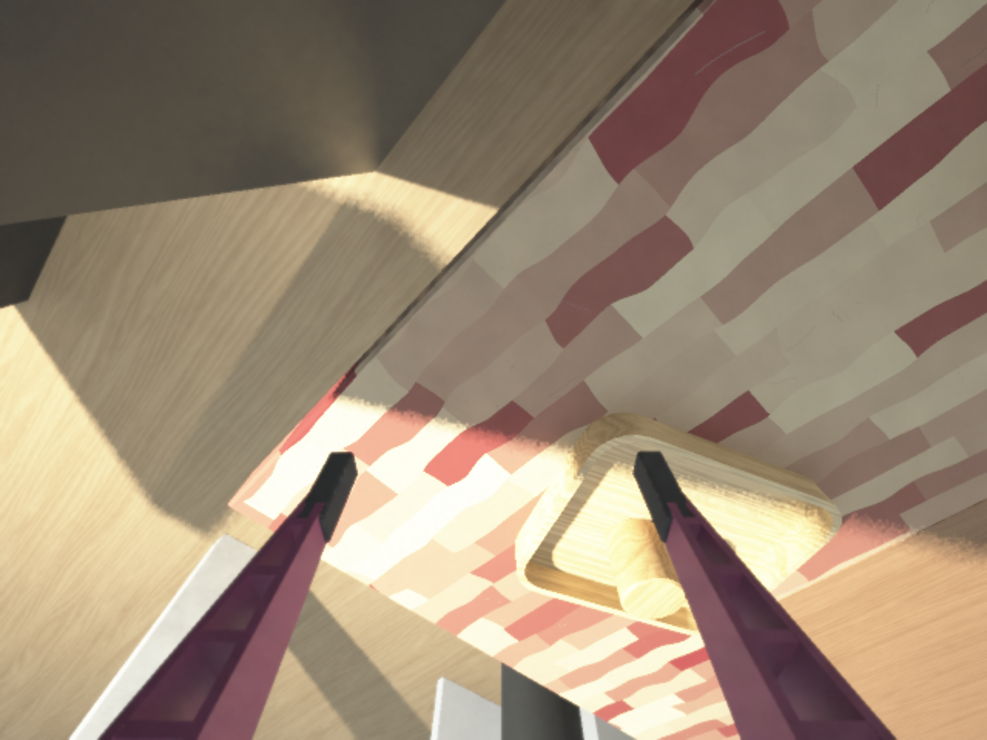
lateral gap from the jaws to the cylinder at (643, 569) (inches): 2.7 to the right
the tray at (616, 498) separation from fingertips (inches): 4.7
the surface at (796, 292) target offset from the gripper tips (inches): 4.6 to the right, 1.1 up and 2.7 forward
